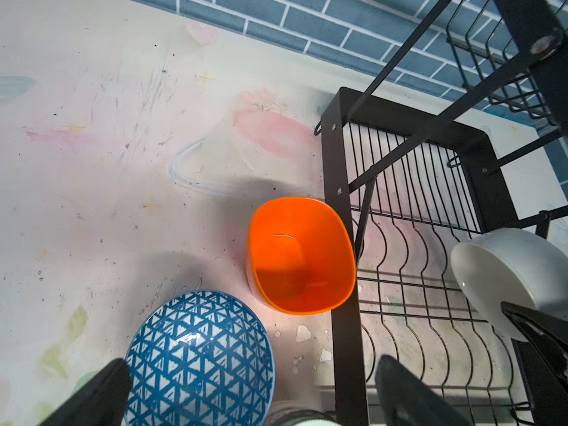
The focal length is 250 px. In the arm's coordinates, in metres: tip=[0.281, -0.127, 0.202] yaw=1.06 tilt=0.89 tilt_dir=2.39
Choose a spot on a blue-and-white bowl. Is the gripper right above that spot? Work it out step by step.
Blue-and-white bowl: at (200, 358)
Where the gripper would land: (202, 340)
Error right in the picture ≈ -0.001 m
Error up in the picture ≈ -0.014 m
Picture right, in the arm's axes = (cos(yaw), sin(yaw)) = (cos(1.06), sin(1.06)) = (0.489, 0.872)
Picture up, in the arm's axes = (-sin(yaw), cos(yaw)) = (-0.872, 0.489)
Move = error right * picture right + error up * picture up = -0.001 * (0.489, 0.872) + (-0.014) * (-0.872, 0.489) = (0.012, -0.008) m
New position = tip + move = (0.281, -0.127) + (0.012, -0.008) = (0.293, -0.135) m
Distance to move = sqrt(0.012^2 + (-0.008)^2) = 0.014 m
Lined up (within 0.02 m)? 0.014 < 0.02, so yes
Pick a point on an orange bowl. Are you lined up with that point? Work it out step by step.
Orange bowl: at (301, 256)
Where the gripper would land: (202, 340)
Error right in the picture ≈ 0.125 m
Error up in the picture ≈ 0.090 m
Picture right, in the arm's axes = (cos(yaw), sin(yaw)) = (cos(1.06), sin(1.06)) = (0.489, 0.872)
Picture up, in the arm's axes = (-sin(yaw), cos(yaw)) = (-0.872, 0.489)
Move = error right * picture right + error up * picture up = 0.125 * (0.489, 0.872) + 0.090 * (-0.872, 0.489) = (-0.017, 0.153) m
New position = tip + move = (0.281, -0.127) + (-0.017, 0.153) = (0.264, 0.026) m
Distance to move = sqrt((-0.017)^2 + 0.153^2) = 0.154 m
Lined up (within 0.02 m)? 0.154 >= 0.02, so no
